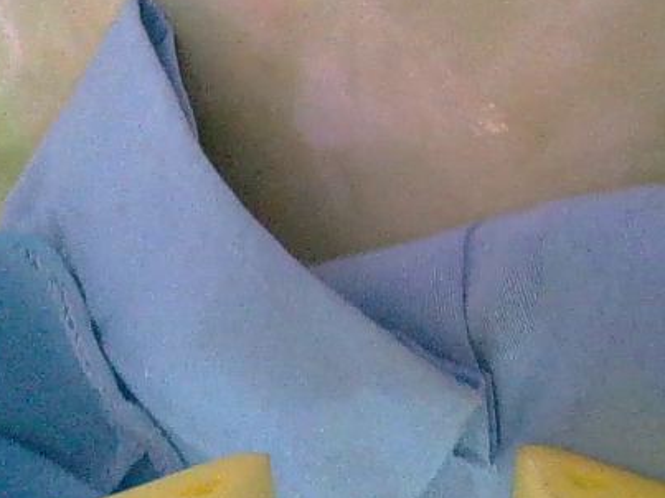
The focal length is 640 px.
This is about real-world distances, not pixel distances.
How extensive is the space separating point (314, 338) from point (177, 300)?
3.5 centimetres

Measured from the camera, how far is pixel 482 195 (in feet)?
0.323

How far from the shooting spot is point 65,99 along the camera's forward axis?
0.153 metres

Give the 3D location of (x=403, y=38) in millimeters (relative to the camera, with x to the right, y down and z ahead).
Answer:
(11, -33, 98)

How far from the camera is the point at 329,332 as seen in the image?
0.351 ft

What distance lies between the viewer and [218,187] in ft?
0.392

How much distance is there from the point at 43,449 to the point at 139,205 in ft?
0.224

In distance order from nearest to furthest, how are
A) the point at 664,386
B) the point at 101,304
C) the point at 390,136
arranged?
the point at 664,386 → the point at 390,136 → the point at 101,304

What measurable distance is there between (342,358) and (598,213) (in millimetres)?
48

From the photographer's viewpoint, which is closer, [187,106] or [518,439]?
[518,439]

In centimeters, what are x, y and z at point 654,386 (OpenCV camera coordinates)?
(4.2, 1.8, 8.0)

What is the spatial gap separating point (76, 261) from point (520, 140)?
0.343ft

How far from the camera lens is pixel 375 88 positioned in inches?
4.08

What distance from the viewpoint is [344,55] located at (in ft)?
0.345

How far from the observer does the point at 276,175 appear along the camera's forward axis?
0.122 m

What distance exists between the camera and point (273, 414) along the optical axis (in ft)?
0.391

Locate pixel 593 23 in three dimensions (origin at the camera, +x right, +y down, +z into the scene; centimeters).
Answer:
(3.4, -3.0, 8.1)

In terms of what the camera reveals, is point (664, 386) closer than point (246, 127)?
Yes

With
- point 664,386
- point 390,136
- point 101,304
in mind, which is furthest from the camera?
point 101,304

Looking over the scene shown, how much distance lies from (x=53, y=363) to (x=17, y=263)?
2.5 cm

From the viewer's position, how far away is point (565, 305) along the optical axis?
8.5 cm

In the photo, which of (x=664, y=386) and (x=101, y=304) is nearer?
(x=664, y=386)

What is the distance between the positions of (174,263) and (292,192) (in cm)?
2.8
